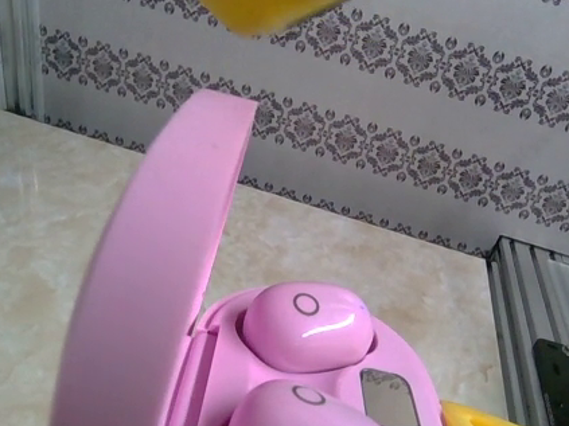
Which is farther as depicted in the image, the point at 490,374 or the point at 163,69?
the point at 163,69

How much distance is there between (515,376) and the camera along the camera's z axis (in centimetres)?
51.4

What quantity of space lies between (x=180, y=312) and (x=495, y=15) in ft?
2.167

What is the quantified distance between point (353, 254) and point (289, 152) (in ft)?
0.664

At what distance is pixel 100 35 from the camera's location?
0.748 meters

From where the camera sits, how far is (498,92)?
0.653 meters

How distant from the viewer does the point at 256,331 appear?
0.273 ft

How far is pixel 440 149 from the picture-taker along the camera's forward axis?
27.80 inches

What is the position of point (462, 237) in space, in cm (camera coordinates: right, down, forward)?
(25.9, 3.5, 75.9)

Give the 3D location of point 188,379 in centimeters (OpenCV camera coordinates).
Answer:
(-1.3, 2.3, 7.4)

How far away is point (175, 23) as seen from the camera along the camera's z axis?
71.4 cm

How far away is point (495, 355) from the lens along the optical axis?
1.742ft

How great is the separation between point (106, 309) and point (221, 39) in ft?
2.296

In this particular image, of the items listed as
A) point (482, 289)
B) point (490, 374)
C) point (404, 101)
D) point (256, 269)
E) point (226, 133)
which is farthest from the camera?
point (404, 101)

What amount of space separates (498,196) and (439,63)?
201mm

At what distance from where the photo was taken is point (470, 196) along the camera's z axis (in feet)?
2.381

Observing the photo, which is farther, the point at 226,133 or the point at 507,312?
the point at 507,312

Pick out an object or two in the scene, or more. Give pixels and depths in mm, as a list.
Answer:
- small silvery rectangular panel (389,403): 76 mm
